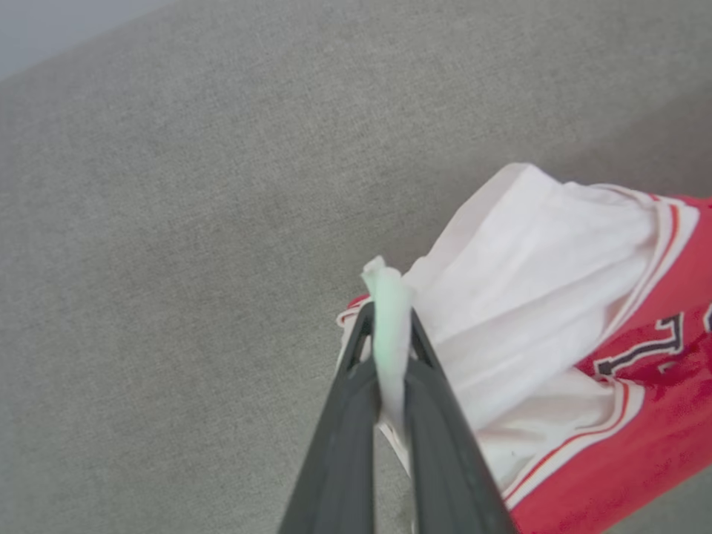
1. depth of the spot at (x=158, y=246)
In centimeters, please. Roughly is fine. Reply in plain English.
Close to 25 centimetres.
2. From where this photo was taken, how far away is the spot at (x=640, y=20) (centimeters)? Roughly is fine. Reply in plain English.
Roughly 23 centimetres from the viewpoint.
3. Where along the depth axis is the spot at (x=353, y=117), counting from the camera (centimeters)? Roughly is fine. Reply in plain English.
Somewhere near 25 centimetres.
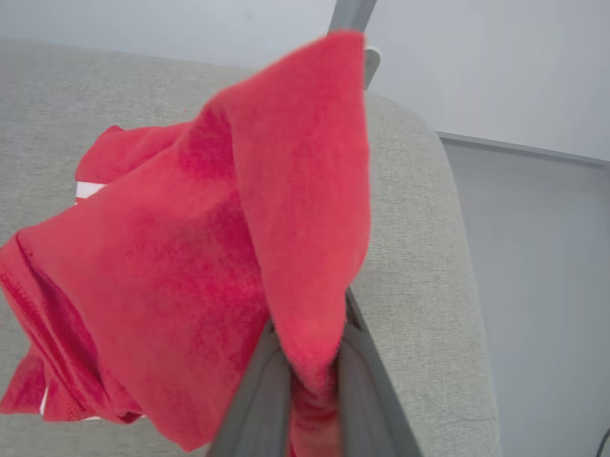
4. depth of the spot at (x=565, y=270)
In centimeters, please. Roughly is fine. Reply in plain English.
Close to 88 centimetres.
5. From where this photo was taken, how far away is the spot at (x=225, y=55) (centimeters)? Roughly is fine. Reply in plain English.
Roughly 45 centimetres from the viewpoint.
6. Where along the depth axis is the spot at (x=539, y=358), counting from the camera (centimeters)? Roughly is fine. Reply in plain English.
Somewhere near 77 centimetres.
